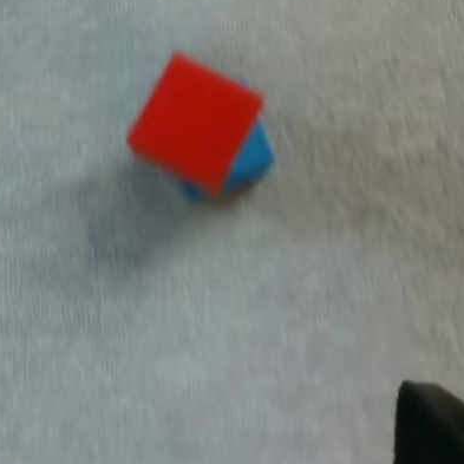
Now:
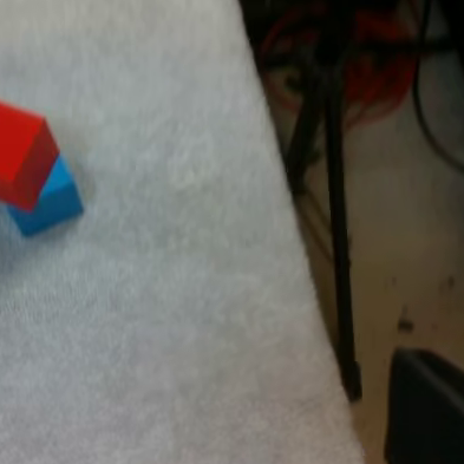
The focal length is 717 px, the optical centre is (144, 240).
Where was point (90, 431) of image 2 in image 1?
[255, 444]
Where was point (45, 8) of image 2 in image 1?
out of view
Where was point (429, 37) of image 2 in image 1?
out of view
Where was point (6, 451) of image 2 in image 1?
[159, 455]
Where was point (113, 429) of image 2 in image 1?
[282, 444]
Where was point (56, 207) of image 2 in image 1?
[238, 176]
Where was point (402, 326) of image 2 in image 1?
out of view
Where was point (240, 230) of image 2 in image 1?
[461, 216]
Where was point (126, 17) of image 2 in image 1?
out of view
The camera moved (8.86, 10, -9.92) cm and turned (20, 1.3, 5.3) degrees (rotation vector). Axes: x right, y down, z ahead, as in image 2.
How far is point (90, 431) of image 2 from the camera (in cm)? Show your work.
In image 1: (255, 444)
Lens distortion: small
Corrected for the turn = (255, 444) rotated by (-20, -1.3, -5.3) degrees = (292, 743)
Disparity in y = 743 − 431 = 312 px
Pixels from centre = 743 − 240 = 503 px
Depth = (focal length × move down − pixels from centre × move ahead) / disparity = (717 × 10 − 503 × (-9.92)) / 312 = (7170 − (-4989.76)) / 312 = 12159.76 / 312 = 39.0 cm
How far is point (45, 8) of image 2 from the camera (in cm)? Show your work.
In image 1: out of view, so can't triangulate
Depth ≈ 49.4 cm
